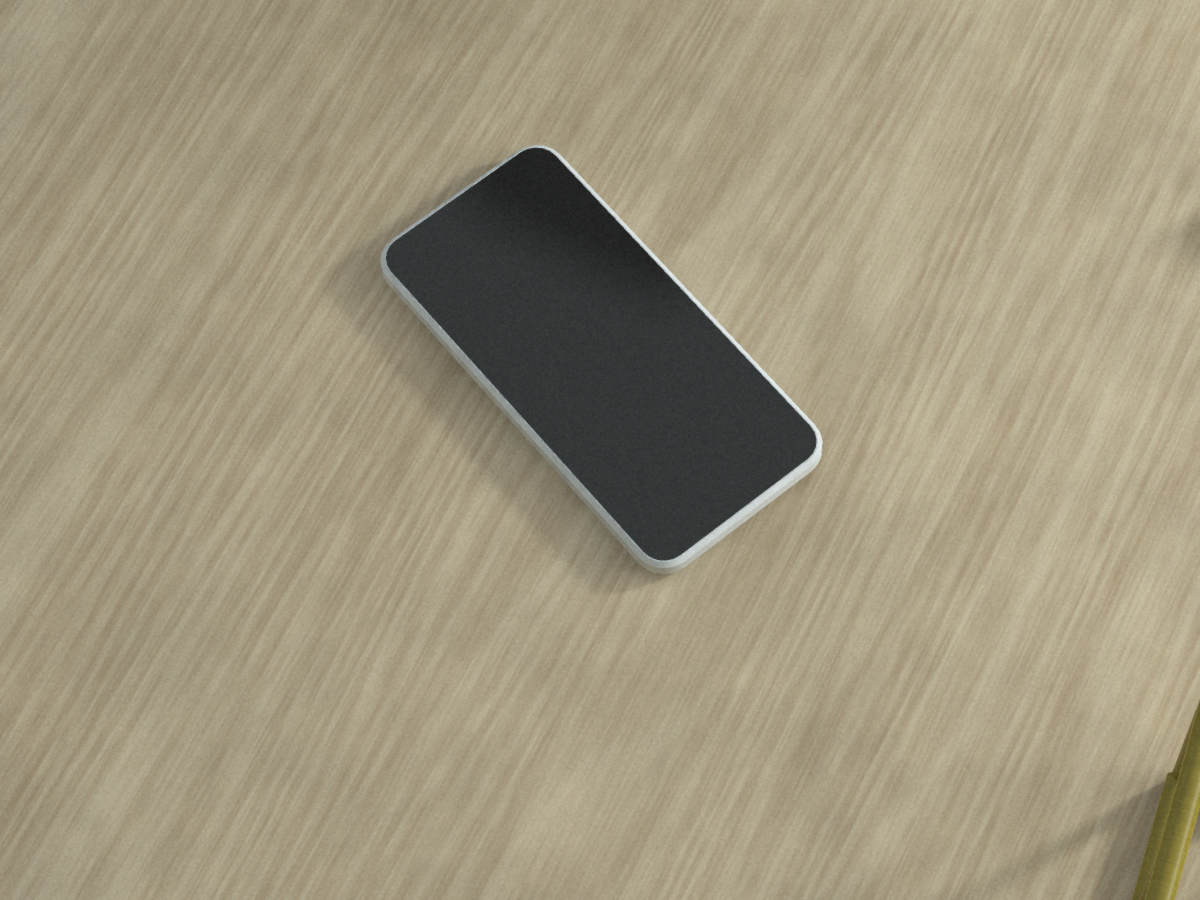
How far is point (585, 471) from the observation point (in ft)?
3.645

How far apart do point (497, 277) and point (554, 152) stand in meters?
0.053

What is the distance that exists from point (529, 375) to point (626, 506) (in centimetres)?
5.8

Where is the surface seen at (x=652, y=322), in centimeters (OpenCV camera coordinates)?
(1.8, -4.3, 113.5)

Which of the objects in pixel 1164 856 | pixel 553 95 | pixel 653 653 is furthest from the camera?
pixel 553 95

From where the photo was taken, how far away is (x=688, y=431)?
1.117 meters

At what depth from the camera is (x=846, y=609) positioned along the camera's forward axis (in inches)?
43.17

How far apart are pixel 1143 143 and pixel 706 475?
0.661 ft

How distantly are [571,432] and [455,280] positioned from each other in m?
0.070

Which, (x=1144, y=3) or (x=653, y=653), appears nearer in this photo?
(x=653, y=653)

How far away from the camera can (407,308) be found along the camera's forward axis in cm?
114.8

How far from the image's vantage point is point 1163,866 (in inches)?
37.02

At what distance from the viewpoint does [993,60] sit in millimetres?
1186

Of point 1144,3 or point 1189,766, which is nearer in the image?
point 1189,766

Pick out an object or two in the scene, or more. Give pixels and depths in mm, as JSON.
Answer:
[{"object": "phone", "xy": [601, 358], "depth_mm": 1129}]

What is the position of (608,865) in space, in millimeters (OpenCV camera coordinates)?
(3, 131, 1060)

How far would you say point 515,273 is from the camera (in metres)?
1.144

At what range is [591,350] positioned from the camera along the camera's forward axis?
44.51 inches
